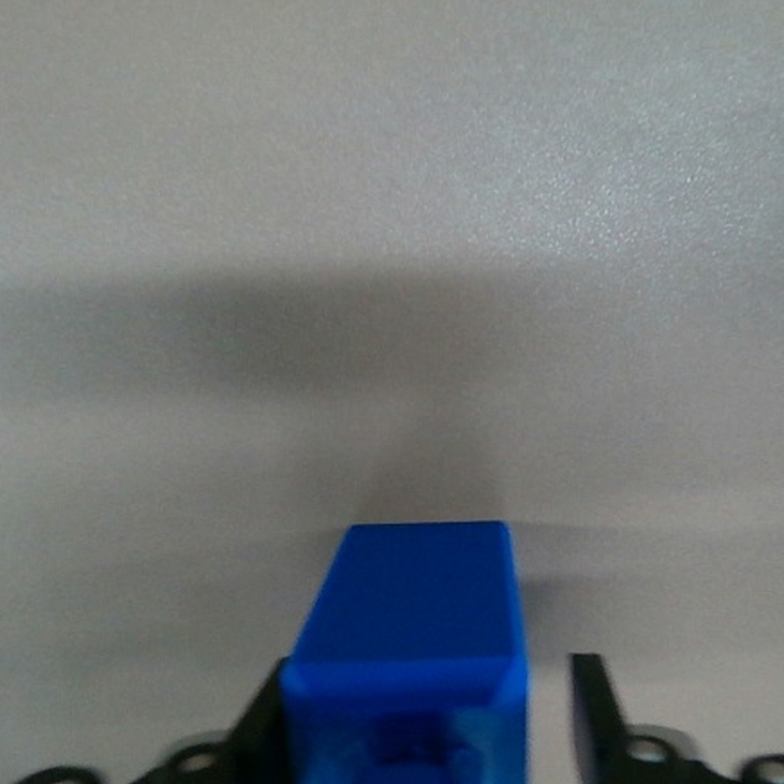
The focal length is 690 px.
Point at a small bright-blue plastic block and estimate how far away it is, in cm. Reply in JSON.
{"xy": [404, 673], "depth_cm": 12.3}
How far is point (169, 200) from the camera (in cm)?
16.7
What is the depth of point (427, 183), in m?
0.168
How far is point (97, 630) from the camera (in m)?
0.193
